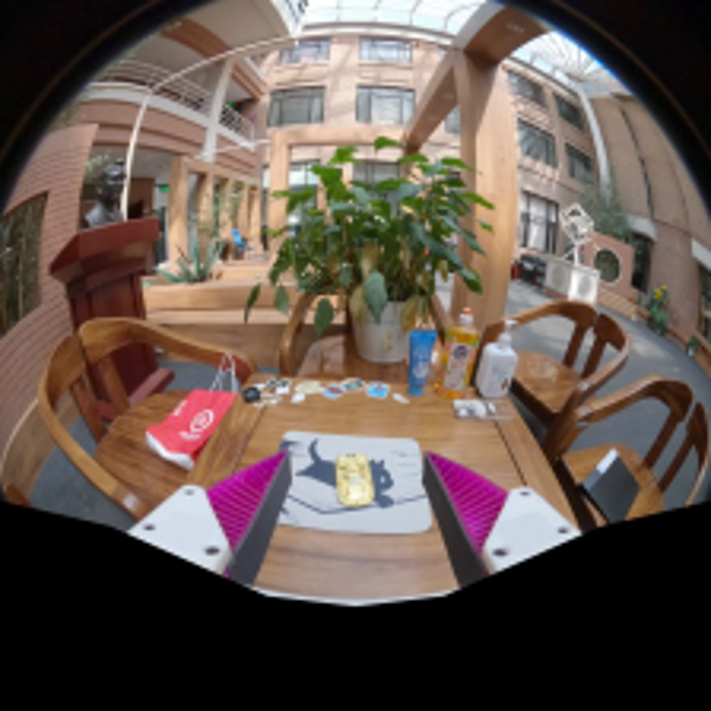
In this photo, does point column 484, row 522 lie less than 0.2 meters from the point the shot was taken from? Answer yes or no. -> Yes
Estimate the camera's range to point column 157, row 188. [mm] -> ~4667 millimeters
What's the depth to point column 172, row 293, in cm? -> ~208.8 centimeters
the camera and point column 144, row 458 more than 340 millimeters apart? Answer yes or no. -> Yes
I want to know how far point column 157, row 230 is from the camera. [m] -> ~1.187 meters
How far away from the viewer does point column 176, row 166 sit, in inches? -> ~137.3 inches
